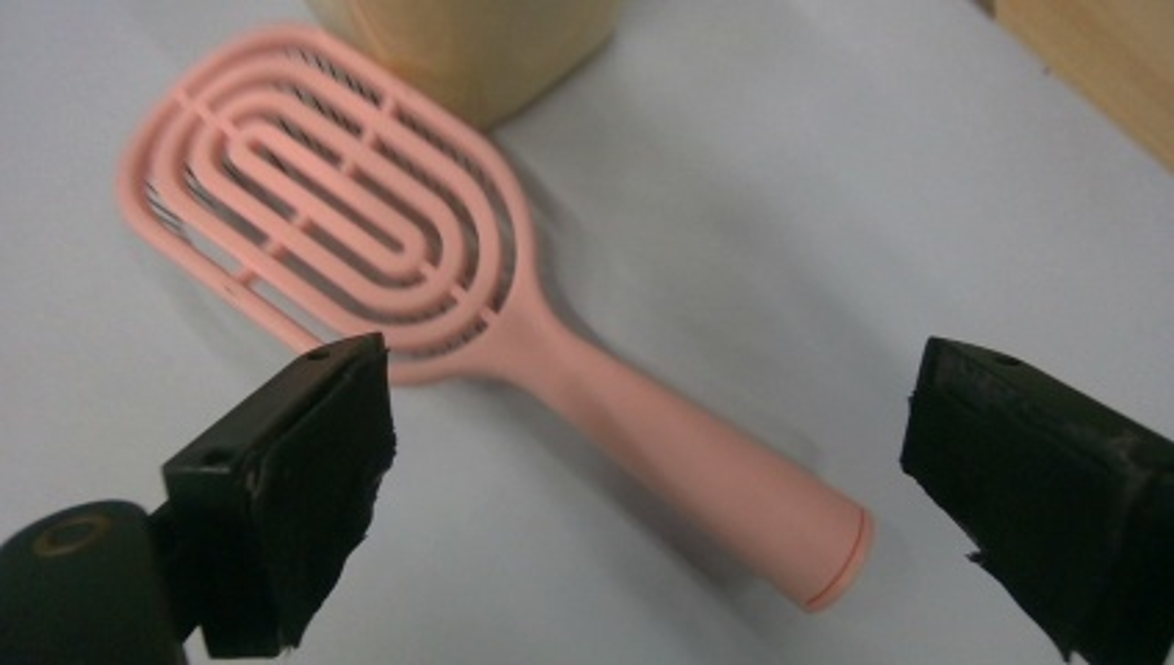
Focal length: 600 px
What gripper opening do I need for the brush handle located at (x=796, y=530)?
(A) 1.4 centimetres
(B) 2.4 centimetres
(B)
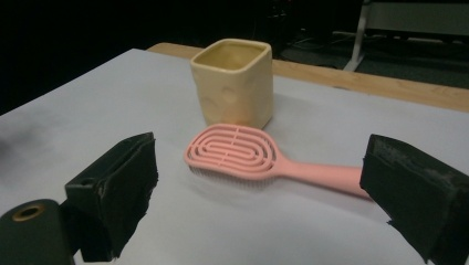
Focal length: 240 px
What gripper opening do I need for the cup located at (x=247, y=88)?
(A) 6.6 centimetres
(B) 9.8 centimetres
(B)
